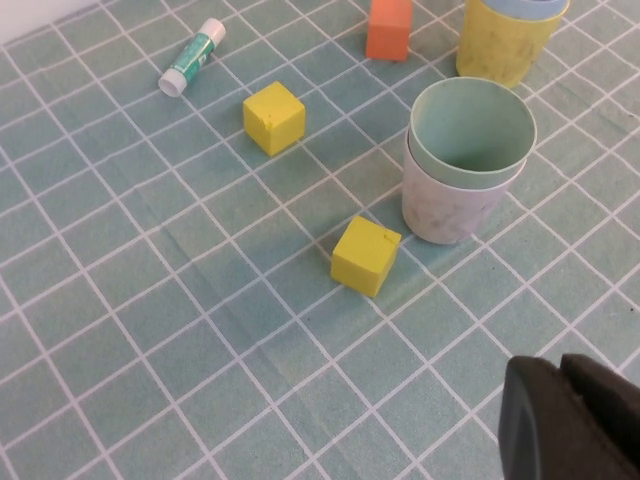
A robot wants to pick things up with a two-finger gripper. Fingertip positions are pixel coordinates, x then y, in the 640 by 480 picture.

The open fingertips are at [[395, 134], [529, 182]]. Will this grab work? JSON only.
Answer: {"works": true}

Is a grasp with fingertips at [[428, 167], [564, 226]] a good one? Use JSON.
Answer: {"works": false, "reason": "finger_hits_object"}

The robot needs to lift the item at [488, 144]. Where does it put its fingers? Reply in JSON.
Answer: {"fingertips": [[396, 133], [532, 174]]}

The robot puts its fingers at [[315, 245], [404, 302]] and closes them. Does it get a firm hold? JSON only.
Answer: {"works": true}

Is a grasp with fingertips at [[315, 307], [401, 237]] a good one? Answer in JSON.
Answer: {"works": false, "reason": "blocked"}

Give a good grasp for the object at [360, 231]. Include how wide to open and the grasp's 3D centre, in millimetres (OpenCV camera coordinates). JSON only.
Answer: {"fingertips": [[309, 243], [413, 300]], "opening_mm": 84, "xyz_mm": [27, 18, 423]}

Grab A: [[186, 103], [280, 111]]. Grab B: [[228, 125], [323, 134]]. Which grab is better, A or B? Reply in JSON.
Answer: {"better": "B", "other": "finger_hits_object"}

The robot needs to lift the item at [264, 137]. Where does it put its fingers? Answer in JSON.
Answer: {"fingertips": [[224, 121], [327, 137]]}

